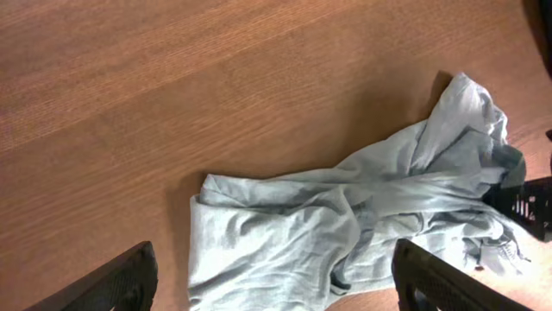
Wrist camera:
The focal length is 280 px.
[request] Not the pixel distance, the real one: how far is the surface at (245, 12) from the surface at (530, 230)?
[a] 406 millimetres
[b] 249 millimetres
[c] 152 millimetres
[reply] a
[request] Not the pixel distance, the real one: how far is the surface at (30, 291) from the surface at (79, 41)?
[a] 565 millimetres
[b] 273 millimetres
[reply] b
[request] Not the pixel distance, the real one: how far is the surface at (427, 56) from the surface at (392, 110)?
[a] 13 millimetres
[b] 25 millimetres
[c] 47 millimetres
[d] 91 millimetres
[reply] d
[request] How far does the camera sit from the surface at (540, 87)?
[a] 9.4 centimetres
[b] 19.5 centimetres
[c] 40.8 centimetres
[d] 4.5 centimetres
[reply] c
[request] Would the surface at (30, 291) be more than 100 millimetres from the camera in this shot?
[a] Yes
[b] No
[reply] a
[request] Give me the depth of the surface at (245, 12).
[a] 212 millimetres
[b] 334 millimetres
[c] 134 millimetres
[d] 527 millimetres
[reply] b
